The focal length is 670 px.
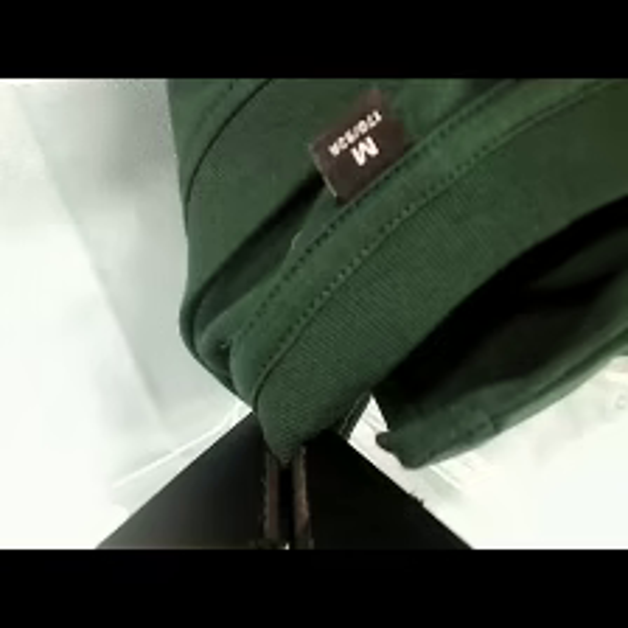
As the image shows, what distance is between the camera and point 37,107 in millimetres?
170

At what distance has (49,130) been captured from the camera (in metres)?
0.17

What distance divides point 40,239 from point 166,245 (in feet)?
0.11

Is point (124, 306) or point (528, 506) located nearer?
point (124, 306)

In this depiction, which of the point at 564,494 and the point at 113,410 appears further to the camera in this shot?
the point at 564,494

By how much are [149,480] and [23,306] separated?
6.8 cm

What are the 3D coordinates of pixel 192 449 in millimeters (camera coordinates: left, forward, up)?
(32, 215, -40)

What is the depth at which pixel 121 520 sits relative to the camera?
21.2 centimetres

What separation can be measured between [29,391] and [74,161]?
0.07 m

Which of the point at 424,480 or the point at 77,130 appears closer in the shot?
the point at 77,130

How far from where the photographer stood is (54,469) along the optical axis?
0.20 m

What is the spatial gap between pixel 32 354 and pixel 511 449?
0.640ft

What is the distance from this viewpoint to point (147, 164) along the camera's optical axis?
18.6cm

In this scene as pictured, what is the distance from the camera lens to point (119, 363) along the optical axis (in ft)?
0.65

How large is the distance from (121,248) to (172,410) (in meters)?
0.05

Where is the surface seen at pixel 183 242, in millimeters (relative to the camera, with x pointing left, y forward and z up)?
(32, 196, 24)

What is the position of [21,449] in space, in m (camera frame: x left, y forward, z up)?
(0.077, 0.192, -0.036)

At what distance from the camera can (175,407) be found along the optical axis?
20.9 cm

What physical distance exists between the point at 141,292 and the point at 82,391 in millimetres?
33

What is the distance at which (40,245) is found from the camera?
179mm

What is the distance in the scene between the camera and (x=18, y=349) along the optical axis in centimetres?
18.4
